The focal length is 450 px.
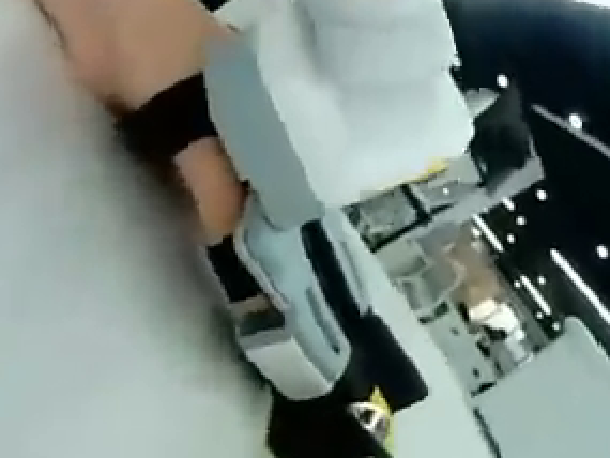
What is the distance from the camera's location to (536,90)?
419.6 cm

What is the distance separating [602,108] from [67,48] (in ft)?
13.808

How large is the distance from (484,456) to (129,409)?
0.642 meters

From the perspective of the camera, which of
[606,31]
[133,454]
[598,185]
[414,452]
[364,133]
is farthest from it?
[598,185]

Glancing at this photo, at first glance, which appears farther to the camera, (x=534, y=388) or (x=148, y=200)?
(x=534, y=388)

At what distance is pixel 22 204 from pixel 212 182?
0.201ft

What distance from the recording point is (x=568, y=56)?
10.973 ft

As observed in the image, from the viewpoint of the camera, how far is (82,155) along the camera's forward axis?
14.7cm

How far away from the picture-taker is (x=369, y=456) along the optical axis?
135 millimetres

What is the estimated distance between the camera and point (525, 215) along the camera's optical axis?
4696 mm

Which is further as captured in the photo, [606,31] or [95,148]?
[606,31]

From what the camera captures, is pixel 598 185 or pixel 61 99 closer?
pixel 61 99

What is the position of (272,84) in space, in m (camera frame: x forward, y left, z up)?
(0.120, 0.010, 0.040)

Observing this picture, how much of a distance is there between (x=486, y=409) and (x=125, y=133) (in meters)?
0.834

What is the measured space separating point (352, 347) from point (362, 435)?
0.130ft

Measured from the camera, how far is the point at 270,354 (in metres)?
0.145

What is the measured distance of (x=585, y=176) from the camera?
4121 mm

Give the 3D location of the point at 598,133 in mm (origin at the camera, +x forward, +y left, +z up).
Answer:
(3493, -2641, 989)

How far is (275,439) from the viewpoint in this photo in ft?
0.477

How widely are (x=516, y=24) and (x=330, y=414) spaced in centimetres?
469.1

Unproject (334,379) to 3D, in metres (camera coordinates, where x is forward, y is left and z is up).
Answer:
(0.151, -0.010, -0.052)

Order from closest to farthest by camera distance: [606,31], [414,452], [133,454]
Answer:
[133,454], [414,452], [606,31]

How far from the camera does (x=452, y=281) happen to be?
343.4cm
